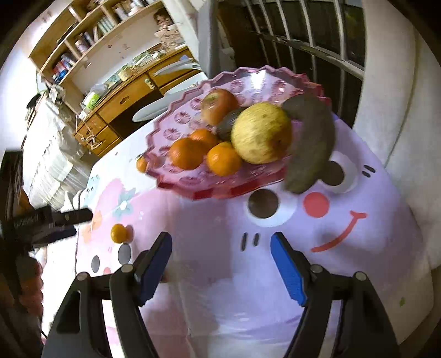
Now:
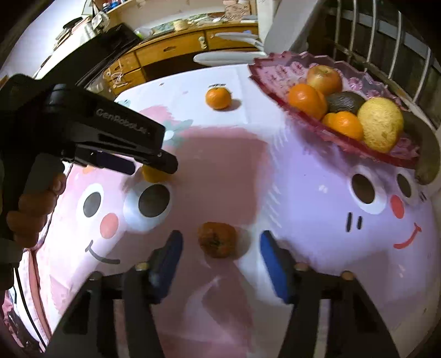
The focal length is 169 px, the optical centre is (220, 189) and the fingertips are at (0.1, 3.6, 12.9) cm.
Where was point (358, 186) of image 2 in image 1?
[256, 203]
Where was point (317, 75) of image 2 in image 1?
[208, 105]
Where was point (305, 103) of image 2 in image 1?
[178, 160]
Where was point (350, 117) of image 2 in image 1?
[219, 150]
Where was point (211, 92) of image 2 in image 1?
[138, 161]
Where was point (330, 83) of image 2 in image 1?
[219, 109]
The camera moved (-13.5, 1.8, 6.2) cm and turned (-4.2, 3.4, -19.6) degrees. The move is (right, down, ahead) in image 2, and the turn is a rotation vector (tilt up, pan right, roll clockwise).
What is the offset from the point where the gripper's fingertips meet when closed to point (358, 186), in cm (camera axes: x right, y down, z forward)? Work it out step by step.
In image 1: (256, 203)
Lens distortion: too large to triangulate
Depth by eye ≈ 14.9 cm
Right of the camera ≈ 16.1 cm
Down from the camera ≈ -0.4 cm
From the fingertips = (right, down, depth) - fingertips = (16.1, -0.4, 14.9) - (0.1, 3.6, 12.9) = (16.0, -4.0, 2.0) cm
Between the fingers? no
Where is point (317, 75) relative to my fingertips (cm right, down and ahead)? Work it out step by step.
In image 1: (208, 105)
Lens distortion: too large to triangulate
Depth by eye ≈ 17.9 cm
Right of the camera ≈ 14.6 cm
Down from the camera ≈ -17.3 cm
From the fingertips = (right, down, depth) - fingertips = (14.6, -17.3, 17.9) - (0.1, 3.6, 12.9) = (14.5, -20.9, 5.0) cm
Between the fingers? no
